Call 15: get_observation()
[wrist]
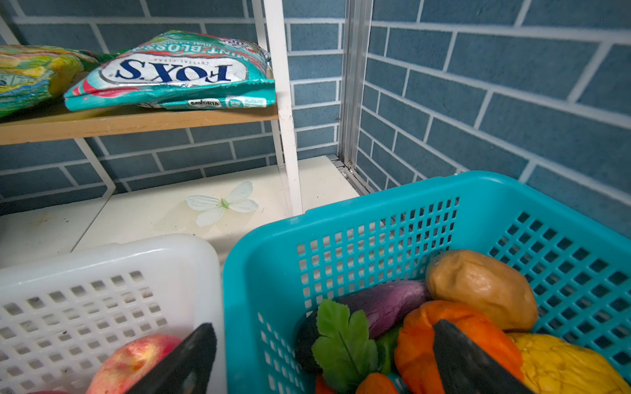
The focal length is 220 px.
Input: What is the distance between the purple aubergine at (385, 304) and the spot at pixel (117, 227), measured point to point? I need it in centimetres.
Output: 36.5
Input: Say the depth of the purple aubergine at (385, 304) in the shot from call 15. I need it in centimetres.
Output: 18.8
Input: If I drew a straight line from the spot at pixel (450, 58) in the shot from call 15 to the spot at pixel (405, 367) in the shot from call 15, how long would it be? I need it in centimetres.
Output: 29.4
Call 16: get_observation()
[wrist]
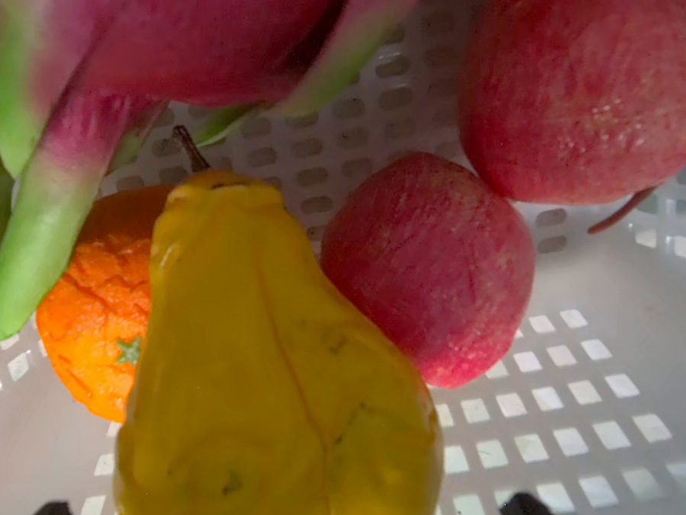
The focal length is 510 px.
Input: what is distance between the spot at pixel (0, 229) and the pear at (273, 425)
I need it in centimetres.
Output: 9.8
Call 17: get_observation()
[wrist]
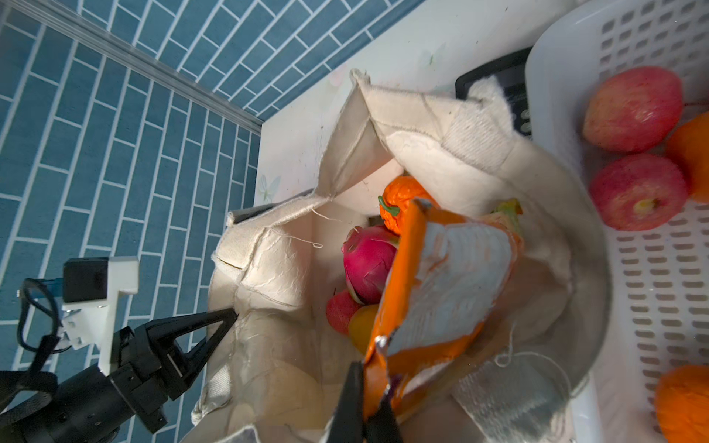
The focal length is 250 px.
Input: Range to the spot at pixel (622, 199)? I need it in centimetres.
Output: 19.5
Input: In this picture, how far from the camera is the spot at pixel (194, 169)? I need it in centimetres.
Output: 64.4
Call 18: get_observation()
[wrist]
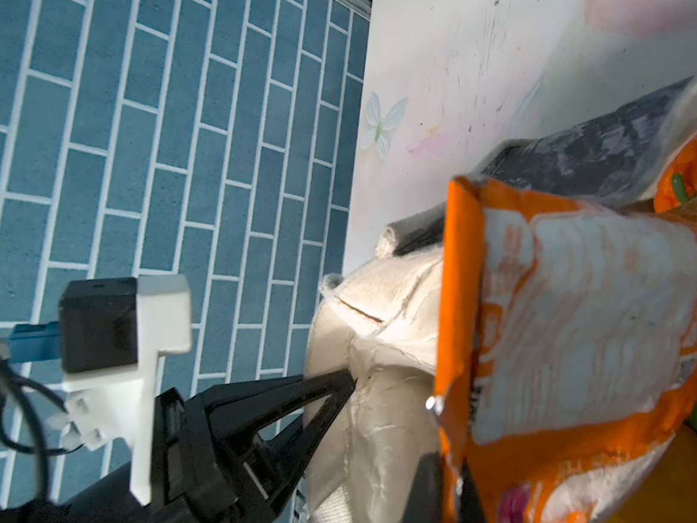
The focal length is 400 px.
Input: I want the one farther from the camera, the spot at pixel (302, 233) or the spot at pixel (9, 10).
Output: spot at pixel (302, 233)
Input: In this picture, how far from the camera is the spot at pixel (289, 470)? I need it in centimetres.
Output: 23.8
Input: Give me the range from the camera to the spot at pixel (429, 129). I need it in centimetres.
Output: 49.1
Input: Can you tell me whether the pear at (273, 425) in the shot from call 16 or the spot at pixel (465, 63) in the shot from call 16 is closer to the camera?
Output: pear at (273, 425) in the shot from call 16
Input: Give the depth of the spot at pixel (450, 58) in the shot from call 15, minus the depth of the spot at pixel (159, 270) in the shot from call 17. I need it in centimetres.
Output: -30.8
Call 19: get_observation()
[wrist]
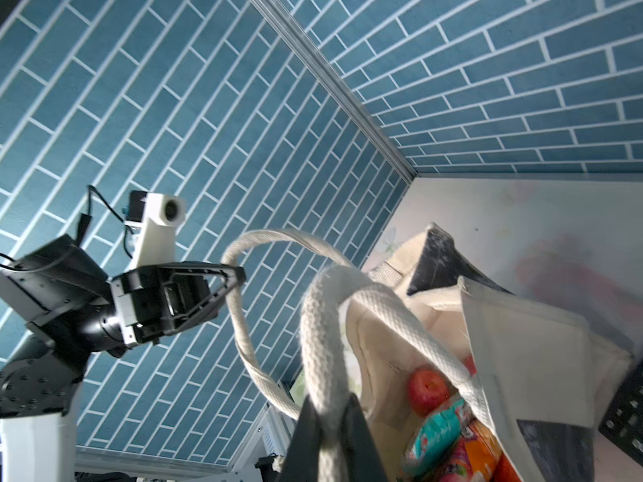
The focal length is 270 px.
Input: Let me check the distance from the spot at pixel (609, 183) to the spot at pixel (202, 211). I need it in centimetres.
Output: 78.3
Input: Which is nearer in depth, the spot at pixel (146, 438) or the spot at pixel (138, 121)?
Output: spot at pixel (138, 121)
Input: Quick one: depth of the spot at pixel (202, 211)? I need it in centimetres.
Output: 64.3
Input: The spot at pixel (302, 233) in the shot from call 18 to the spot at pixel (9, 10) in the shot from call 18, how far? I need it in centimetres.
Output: 38.5
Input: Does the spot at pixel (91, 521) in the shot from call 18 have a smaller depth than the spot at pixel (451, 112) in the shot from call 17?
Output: No.
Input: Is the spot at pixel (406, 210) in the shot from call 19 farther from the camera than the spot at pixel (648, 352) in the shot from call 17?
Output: Yes.
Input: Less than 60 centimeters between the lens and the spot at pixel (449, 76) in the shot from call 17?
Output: Yes.
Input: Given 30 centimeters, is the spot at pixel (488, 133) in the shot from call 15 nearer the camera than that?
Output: Yes.
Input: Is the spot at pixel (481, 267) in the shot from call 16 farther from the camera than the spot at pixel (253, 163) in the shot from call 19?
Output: No.
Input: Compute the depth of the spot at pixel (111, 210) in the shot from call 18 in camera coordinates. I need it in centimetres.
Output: 55.1
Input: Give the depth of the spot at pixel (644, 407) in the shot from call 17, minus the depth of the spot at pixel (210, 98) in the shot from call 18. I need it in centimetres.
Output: -39.8
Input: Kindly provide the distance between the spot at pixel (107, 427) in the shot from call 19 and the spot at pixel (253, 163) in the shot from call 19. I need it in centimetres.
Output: 68.4
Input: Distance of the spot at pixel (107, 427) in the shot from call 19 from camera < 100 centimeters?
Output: Yes.
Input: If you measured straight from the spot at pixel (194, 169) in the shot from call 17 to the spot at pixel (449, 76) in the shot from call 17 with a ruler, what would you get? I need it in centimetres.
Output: 62.6
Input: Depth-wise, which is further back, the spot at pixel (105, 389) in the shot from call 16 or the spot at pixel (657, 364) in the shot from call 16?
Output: spot at pixel (657, 364) in the shot from call 16
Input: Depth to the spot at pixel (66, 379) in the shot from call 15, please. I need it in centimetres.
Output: 15.3
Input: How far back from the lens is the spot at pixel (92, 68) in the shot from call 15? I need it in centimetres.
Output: 19.7
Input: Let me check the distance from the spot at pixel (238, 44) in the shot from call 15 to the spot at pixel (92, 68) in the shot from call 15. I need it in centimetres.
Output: 12.8
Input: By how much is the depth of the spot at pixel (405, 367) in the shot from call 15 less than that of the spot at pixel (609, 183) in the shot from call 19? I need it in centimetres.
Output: 28.7
